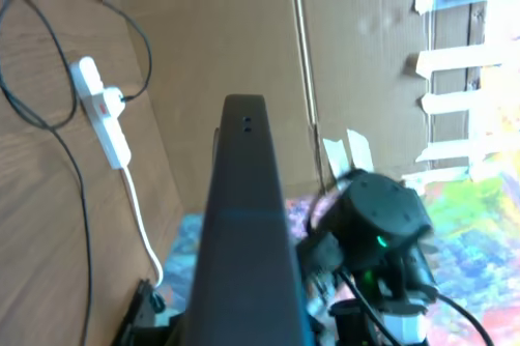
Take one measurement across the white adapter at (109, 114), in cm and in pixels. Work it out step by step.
True size ~ 20.7 cm
Opposite edges: (82, 57), (130, 159)
Size in pixels = sqrt((130 - 82)**2 + (159 - 57)**2) = 113 px
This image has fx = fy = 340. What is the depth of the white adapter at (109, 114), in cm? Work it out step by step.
Distance from the camera = focal length * true size / size in pixels = 340 * 20.7 / 113 = 62.3 cm
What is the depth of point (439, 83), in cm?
88.0
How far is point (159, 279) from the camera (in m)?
0.78
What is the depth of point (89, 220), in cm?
55.6
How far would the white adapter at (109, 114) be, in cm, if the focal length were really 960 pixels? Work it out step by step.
Distance from the camera = focal length * true size / size in pixels = 960 * 20.7 / 113 = 175.9 cm
